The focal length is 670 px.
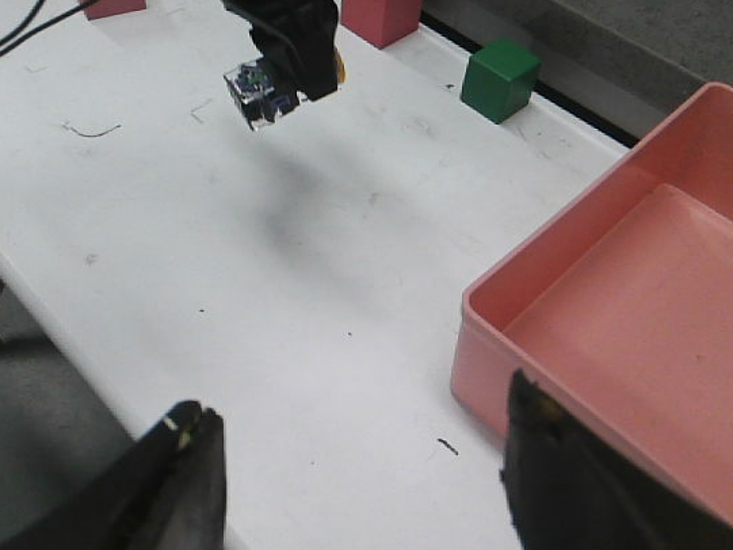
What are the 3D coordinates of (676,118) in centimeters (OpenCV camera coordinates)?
(22.5, -11.4, 49.2)

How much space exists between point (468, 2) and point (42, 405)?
3.354ft

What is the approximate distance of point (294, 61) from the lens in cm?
40.3

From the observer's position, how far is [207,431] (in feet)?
0.34

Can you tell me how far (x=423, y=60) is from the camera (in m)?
0.67

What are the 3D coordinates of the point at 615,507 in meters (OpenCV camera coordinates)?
(0.028, 0.026, 0.077)

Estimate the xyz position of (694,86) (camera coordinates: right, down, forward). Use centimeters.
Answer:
(26.0, -15.0, 53.9)

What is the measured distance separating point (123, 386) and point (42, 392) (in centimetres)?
91.9

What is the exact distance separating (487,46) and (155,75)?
0.31m

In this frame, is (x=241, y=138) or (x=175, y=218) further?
(x=241, y=138)

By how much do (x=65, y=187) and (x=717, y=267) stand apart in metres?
0.52

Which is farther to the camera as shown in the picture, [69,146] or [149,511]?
[69,146]

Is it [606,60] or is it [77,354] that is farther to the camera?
[606,60]

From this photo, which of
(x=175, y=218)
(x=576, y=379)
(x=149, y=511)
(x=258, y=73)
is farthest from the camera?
(x=175, y=218)

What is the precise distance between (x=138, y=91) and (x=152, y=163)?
0.10 metres

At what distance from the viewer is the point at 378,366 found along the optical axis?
464mm

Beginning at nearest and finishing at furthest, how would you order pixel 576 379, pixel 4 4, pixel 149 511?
1. pixel 149 511
2. pixel 576 379
3. pixel 4 4

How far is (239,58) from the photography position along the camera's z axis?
2.133 ft

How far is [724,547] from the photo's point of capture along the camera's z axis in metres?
0.07

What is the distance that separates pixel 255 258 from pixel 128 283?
9.4 cm

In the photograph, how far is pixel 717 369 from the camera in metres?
0.48

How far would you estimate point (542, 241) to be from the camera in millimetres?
425

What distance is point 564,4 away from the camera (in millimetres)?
583
